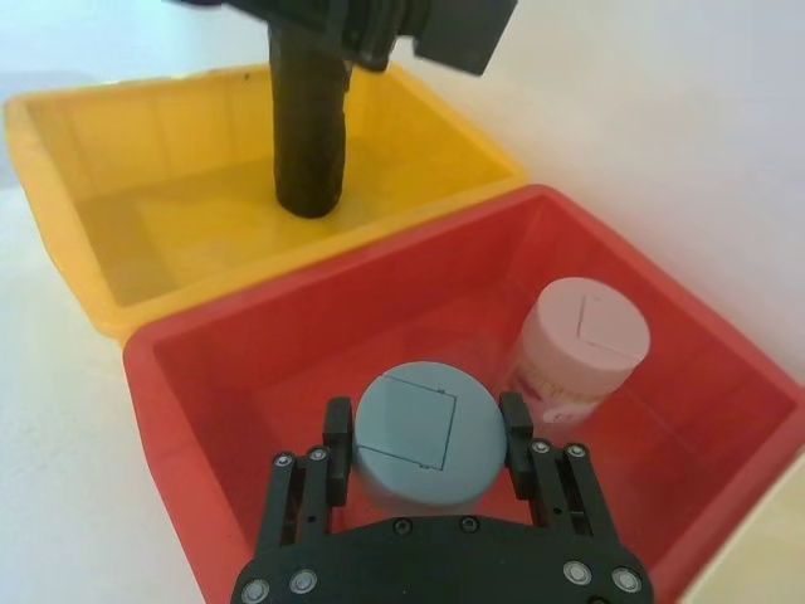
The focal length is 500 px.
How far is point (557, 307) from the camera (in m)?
0.211
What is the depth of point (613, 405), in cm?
28.1
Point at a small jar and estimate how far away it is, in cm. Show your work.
Location: (585, 339)
Edge pixels: (528, 316), (614, 389)
Apparent size = √((614 − 528)² + (389 − 316)²) = 113 px
Physical size ≈ 4.6 cm
Distance from the camera = focal length × physical size ÷ apparent size = 500 × 4.6 ÷ 113 = 20.4 cm
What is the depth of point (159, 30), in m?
0.484
